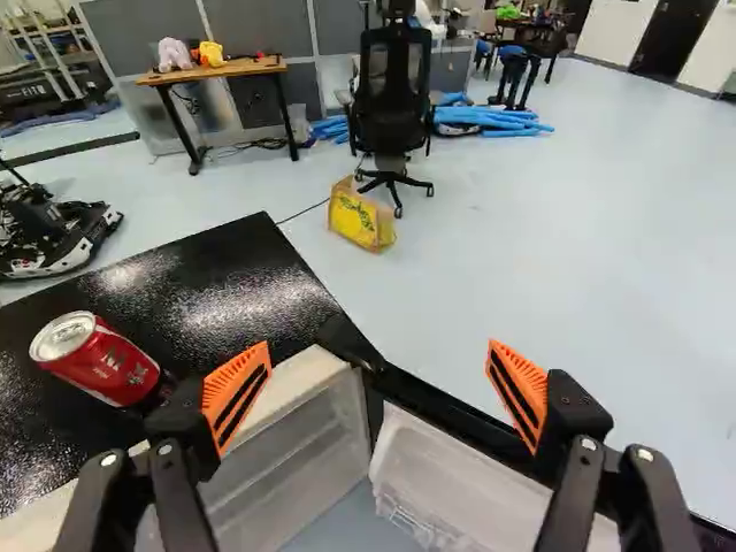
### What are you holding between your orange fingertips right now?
Nothing, the gripper is open

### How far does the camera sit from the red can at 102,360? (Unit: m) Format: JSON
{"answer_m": 0.27}

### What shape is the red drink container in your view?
It is a cylinder with a round, flat top.

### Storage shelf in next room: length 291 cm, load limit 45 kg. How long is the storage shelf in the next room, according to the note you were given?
The storage shelf is 291 cm long.

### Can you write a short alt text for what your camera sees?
A gripper with orange fingertips is open near a black surface in a workspace with a pale floor and an office chair.

